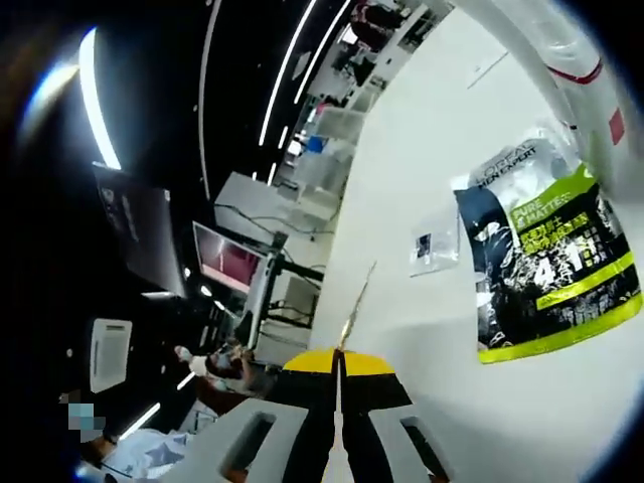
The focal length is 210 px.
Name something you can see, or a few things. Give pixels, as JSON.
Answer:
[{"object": "sachet", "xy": [355, 306]}, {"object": "small clear packet", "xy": [433, 248]}, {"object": "clear plastic container", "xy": [564, 60]}]

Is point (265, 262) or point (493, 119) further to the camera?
point (265, 262)

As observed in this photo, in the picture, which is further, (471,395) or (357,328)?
(357,328)

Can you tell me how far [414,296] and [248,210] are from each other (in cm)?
436.9

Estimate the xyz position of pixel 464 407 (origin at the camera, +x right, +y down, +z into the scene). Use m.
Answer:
(0.084, 0.102, 0.093)

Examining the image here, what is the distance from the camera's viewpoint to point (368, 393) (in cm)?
6.8

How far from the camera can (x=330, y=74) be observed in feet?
12.793

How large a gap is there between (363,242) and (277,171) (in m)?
5.332

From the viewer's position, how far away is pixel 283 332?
1600 mm

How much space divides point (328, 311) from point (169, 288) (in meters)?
0.746

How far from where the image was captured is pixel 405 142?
0.335m

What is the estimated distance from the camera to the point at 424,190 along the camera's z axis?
9.33 inches

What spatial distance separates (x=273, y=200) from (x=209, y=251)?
12.476 feet

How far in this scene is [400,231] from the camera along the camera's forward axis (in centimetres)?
25.8

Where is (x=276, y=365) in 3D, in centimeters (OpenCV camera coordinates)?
(-50.1, 95.0, 155.6)

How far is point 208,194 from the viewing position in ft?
11.631

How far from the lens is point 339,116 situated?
145.3cm
